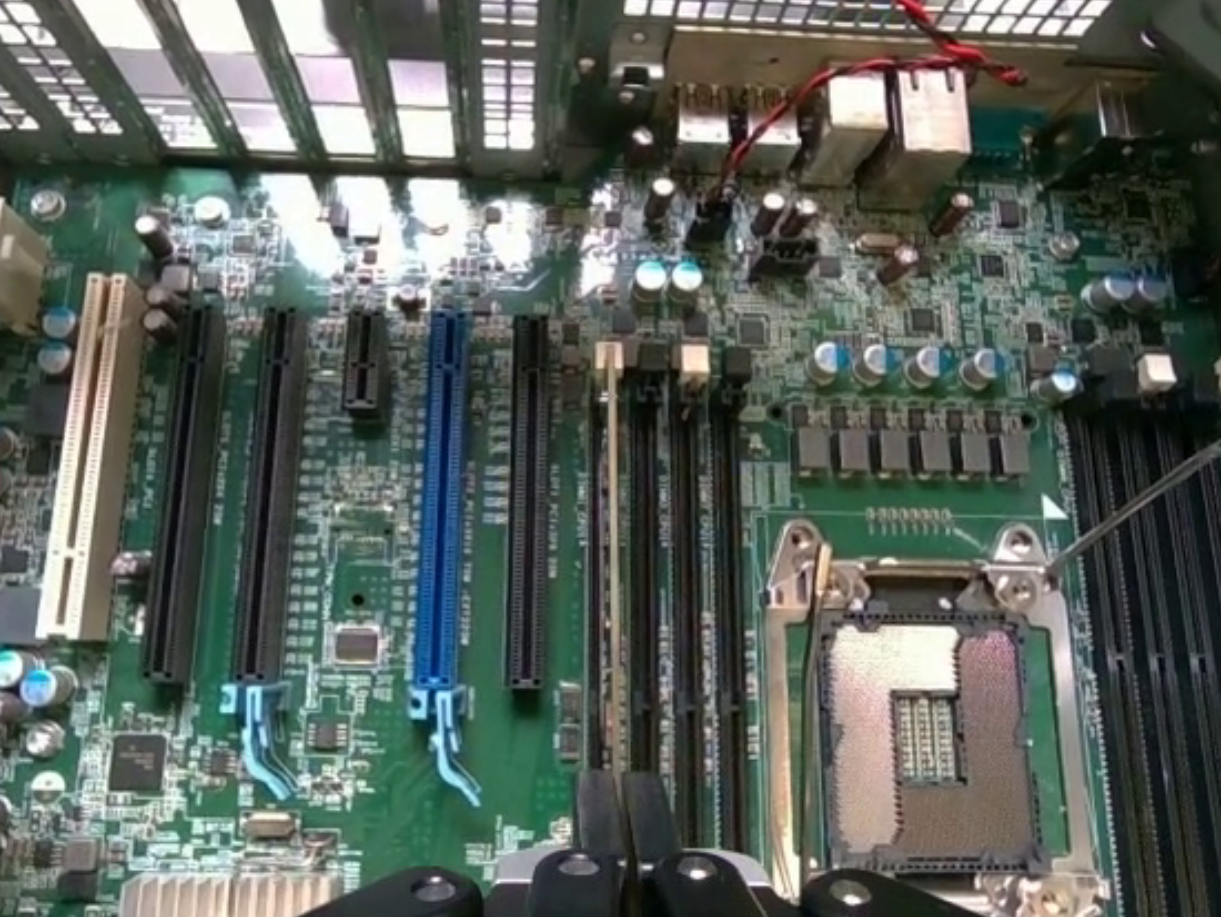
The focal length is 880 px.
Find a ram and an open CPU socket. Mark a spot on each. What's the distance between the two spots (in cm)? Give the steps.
Ram: pixel (609, 558), depth ≈ 21.0 cm
Open CPU socket: pixel (937, 733), depth ≈ 20.5 cm
Offset in the image plane ≈ 8.8 cm
Depth offset = 21.0 - 20.5 = 0.5 cm
Straight-line distance = √(offset in the image plane² + depth offset²) = √(8.8² + 0.5²) = 8.8 cm
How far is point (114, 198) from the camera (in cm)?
22.7
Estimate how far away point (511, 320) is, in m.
0.225
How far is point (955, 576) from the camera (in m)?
0.214
